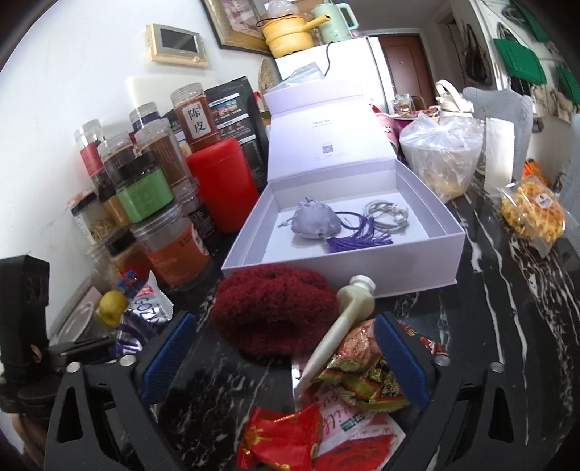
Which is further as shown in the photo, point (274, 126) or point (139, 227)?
point (274, 126)

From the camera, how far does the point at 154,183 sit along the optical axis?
0.230 metres

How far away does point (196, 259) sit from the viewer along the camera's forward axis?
28.4 cm

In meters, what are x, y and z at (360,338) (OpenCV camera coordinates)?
(0.044, 0.053, 0.117)

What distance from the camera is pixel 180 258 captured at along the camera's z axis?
0.868ft

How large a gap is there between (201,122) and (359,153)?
10.30 inches

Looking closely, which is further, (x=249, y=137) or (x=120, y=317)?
(x=249, y=137)

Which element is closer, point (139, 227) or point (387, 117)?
point (139, 227)

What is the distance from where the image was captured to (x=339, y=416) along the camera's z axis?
11.0cm

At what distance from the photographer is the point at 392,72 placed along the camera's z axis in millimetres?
2447

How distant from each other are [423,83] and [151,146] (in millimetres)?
4023

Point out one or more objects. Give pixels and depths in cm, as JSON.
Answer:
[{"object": "white box", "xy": [363, 268], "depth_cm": 17.3}]

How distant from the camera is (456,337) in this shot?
0.128 m

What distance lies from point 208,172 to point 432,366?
34.9cm

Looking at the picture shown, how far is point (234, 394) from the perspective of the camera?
0.500 ft

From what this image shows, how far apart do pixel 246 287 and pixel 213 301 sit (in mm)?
117

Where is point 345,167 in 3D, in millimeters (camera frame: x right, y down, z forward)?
(96, -128, 332)

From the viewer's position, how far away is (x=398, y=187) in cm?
32.2
